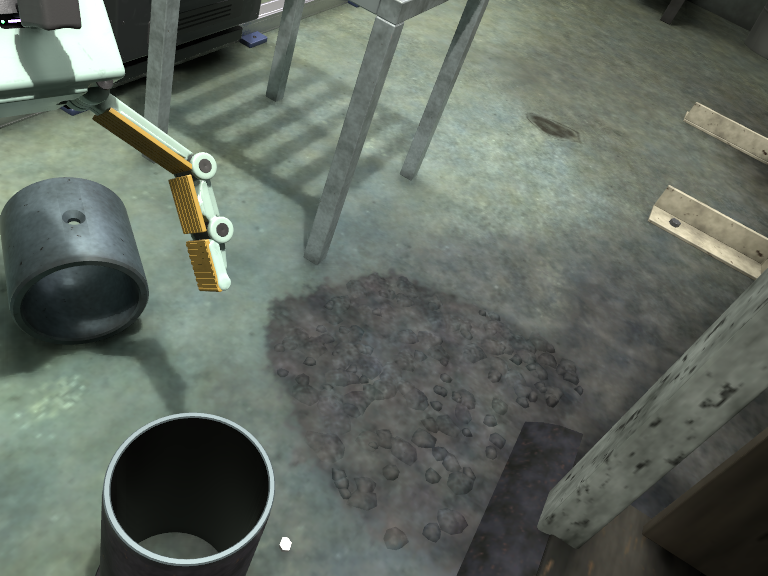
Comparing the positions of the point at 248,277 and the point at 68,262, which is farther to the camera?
the point at 248,277

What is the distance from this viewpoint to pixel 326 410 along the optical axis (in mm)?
743

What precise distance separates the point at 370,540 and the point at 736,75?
7.539 feet

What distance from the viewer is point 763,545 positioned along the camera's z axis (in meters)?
0.64

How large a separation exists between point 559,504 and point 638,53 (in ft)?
6.16

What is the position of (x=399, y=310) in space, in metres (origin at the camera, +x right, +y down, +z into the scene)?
(0.022, 0.031, 0.901)

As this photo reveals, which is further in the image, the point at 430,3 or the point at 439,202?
the point at 439,202

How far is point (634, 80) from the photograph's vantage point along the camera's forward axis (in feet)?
6.25

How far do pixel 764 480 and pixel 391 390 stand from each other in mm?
399

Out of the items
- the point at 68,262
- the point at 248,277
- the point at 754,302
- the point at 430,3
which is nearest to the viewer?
the point at 754,302

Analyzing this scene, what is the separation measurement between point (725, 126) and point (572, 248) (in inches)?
35.87

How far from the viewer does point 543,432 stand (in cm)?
79.9

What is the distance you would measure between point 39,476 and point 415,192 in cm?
73.1

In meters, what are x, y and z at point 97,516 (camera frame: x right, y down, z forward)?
(-0.261, 0.208, 0.587)

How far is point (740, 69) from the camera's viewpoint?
2359mm

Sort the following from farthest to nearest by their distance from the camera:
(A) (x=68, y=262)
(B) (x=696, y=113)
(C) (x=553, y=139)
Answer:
(B) (x=696, y=113) > (C) (x=553, y=139) > (A) (x=68, y=262)

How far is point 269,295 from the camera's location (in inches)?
33.29

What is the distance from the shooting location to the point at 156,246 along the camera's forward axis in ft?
2.77

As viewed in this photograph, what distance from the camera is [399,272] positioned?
959 millimetres

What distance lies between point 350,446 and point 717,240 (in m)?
0.98

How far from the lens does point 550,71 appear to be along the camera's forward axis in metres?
1.75

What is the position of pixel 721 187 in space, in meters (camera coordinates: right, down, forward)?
(0.810, -0.241, 1.548)

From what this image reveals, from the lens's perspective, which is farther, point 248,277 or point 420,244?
point 420,244
